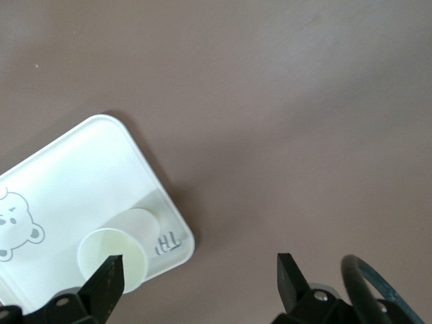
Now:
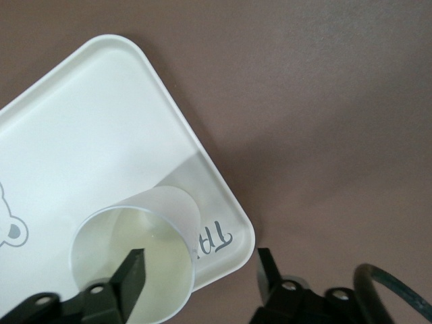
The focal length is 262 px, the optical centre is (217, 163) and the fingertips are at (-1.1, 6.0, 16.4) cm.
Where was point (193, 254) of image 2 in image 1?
[147, 255]
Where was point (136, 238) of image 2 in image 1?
[116, 244]
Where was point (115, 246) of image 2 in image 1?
[104, 247]
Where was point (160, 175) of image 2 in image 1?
[134, 201]
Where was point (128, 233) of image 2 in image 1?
[111, 241]
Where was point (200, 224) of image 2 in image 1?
[159, 233]
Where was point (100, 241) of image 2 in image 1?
[94, 246]
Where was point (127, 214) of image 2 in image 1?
[110, 231]
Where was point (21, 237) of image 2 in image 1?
[40, 237]
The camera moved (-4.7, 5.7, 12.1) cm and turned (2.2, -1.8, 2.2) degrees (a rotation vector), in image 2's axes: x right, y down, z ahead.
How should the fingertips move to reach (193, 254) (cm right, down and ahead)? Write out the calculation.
Match in image 1: (147, 255)
Lens distortion: small
Corrected for the turn = (147, 255) rotated by (-2.2, 1.8, -2.2) degrees = (159, 268)
Disparity in x = 159 - 193 = -34 px
Pixels from centre = 159 - 217 = -58 px
Depth = (focal length * move right - pixels from centre * move ahead) / disparity = (262 * (-4.7) - (-58) * 12.1) / (-34) = (-1231.4 - (-701.8)) / (-34) = -529.6 / (-34) = 15.6 cm
Right of the camera = (x - centre x) * depth / focal length = (193 - 217) * 15.6 / 262 = -1.4 cm
Down from the camera = (y - centre y) * depth / focal length = (254 - 163) * 15.6 / 262 = 5.4 cm
Offset = (right, down, depth) - fingertips = (-1.4, 5.4, 15.6) - (-1.1, 6.0, 16.4) = (-0.3, -0.6, -0.8) cm
Between the fingers? yes
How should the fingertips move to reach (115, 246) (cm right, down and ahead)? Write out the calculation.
Match in image 1: (104, 247)
Lens distortion: small
Corrected for the turn = (104, 247) rotated by (-2.2, 1.8, -2.2) degrees = (116, 261)
Disparity in y = 261 - 246 = 15 px
Pixels from centre = 261 - 163 = 98 px
Depth = (focal length * move down - pixels from centre * move ahead) / disparity = (262 * 5.7 - 98 * 12.1) / 15 = (1493.4 - 1185.8) / 15 = 307.6 / 15 = 20.5 cm
Right of the camera = (x - centre x) * depth / focal length = (115 - 217) * 20.5 / 262 = -8.0 cm
Down from the camera = (y - centre y) * depth / focal length = (246 - 163) * 20.5 / 262 = 6.5 cm
Offset = (right, down, depth) - fingertips = (-8.0, 6.5, 20.5) - (-1.1, 6.0, 16.4) = (-6.9, 0.5, 4.1) cm
Between the fingers? no
